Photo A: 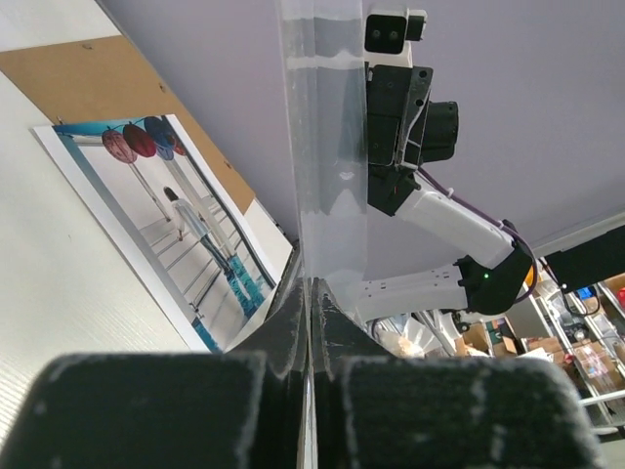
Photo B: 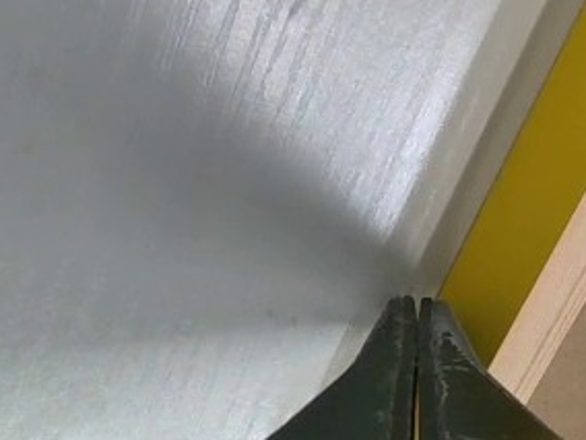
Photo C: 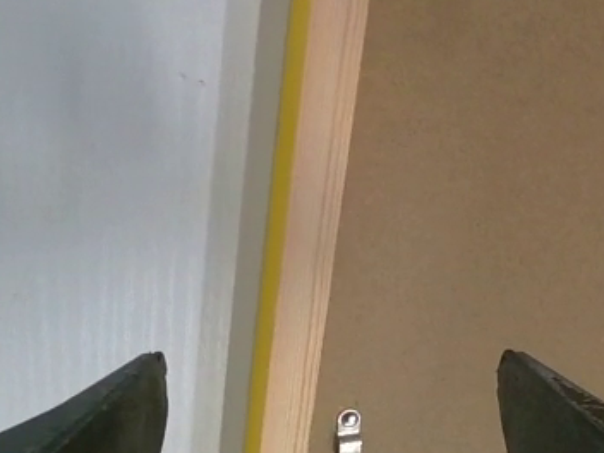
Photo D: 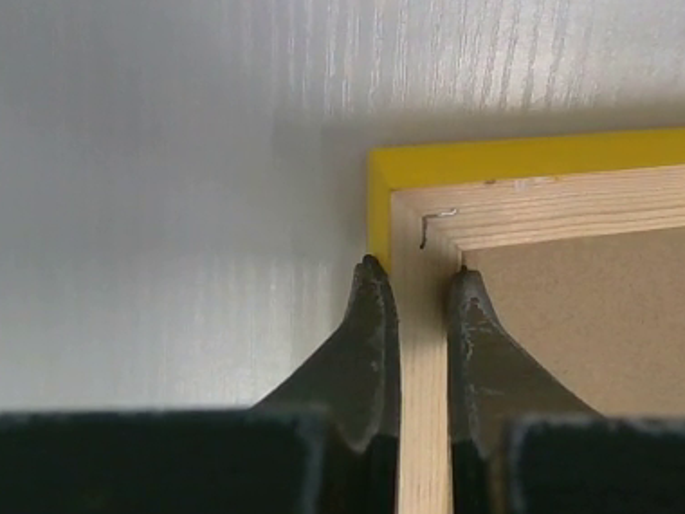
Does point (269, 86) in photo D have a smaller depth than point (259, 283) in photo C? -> yep
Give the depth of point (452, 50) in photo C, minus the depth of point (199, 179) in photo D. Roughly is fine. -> 5 centimeters
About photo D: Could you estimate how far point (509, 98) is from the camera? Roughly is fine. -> 14 centimeters
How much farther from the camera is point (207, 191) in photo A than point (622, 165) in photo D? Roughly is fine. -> 59 centimeters
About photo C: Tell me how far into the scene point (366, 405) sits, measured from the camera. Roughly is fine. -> 21 centimeters
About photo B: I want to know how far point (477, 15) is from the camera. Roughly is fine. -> 12 centimeters
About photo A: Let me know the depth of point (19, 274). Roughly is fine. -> 39 centimeters
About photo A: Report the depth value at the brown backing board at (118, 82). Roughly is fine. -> 65 centimeters
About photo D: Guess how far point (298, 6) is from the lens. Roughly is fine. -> 13 centimeters
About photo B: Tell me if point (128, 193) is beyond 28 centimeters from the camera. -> nope
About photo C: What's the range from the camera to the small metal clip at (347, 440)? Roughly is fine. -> 21 centimeters
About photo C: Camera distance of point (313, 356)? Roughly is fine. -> 20 centimeters
